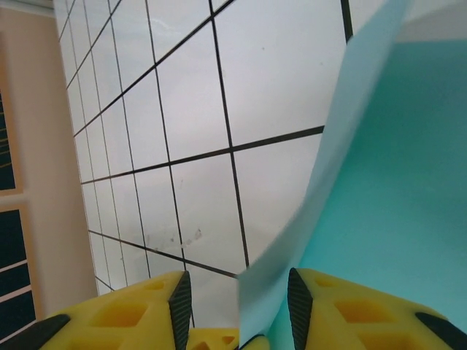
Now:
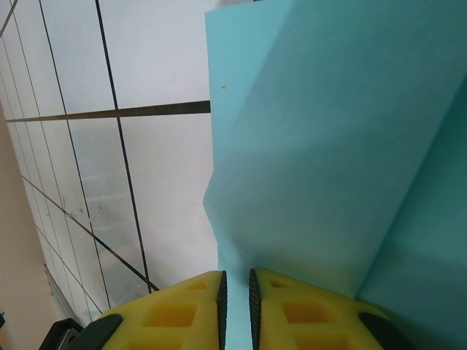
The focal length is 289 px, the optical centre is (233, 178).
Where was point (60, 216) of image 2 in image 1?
[139, 255]
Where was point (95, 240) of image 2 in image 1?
[185, 263]
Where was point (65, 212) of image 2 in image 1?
[147, 249]
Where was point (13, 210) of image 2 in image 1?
[78, 263]
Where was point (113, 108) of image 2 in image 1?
[227, 146]
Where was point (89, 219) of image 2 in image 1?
[181, 246]
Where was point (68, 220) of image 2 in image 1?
[151, 255]
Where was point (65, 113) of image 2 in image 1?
[168, 161]
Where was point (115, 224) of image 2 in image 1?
[215, 240]
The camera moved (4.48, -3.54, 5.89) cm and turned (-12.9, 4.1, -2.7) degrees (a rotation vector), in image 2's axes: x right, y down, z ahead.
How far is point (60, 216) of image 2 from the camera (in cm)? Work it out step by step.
In image 1: (139, 255)
Lens distortion: small
Without the rotation = (139, 255) rotated by (12.9, -4.1, 2.7) degrees = (117, 184)
Disparity in x = 117 - 60 = 57 px
Pixels from centre = 117 - 233 = -116 px
Depth = (focal length * move right - pixels from centre * move ahead) / disparity = (289 * 4.48 - (-116) * 5.89) / 57 = (1294.72 - (-683.24)) / 57 = 1977.96 / 57 = 34.7 cm
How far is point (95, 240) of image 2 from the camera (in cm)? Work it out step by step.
In image 1: (185, 263)
Lens distortion: small
Without the rotation = (185, 263) rotated by (12.9, -4.1, 2.7) degrees = (163, 194)
Disparity in x = 163 - 95 = 68 px
Pixels from centre = 163 - 233 = -70 px
Depth = (focal length * move right - pixels from centre * move ahead) / disparity = (289 * 4.48 - (-70) * 5.89) / 68 = (1294.72 - (-412.3)) / 68 = 1707.02 / 68 = 25.1 cm
